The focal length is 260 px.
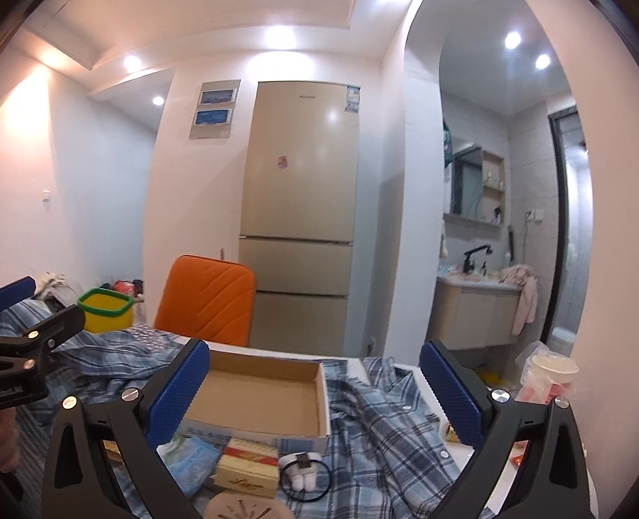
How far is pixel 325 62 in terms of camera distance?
151.4 cm

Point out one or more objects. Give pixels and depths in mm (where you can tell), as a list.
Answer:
- red-and-gold packet (250, 468): 166 mm
- black ring (303, 476)

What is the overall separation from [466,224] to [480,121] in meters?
0.962

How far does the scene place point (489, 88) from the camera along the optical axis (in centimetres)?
133.0

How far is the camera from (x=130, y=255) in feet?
8.976

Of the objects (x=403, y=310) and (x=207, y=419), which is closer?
(x=207, y=419)

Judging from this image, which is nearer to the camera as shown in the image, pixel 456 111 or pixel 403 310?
pixel 403 310

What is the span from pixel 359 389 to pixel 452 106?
2.181m

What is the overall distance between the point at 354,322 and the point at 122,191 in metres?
3.117

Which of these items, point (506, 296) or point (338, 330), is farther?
point (506, 296)

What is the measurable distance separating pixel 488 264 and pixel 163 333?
2.087 meters

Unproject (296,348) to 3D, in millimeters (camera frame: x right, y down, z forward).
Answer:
(-112, 433, 1179)

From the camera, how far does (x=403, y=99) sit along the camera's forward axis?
1.186m

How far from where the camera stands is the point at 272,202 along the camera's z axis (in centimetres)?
111.1

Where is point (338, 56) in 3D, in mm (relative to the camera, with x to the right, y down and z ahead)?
(152, -1587, 1511)

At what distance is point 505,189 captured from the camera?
163.8 centimetres

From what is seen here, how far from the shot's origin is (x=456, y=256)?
1693 millimetres

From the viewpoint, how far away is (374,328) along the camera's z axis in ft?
4.898
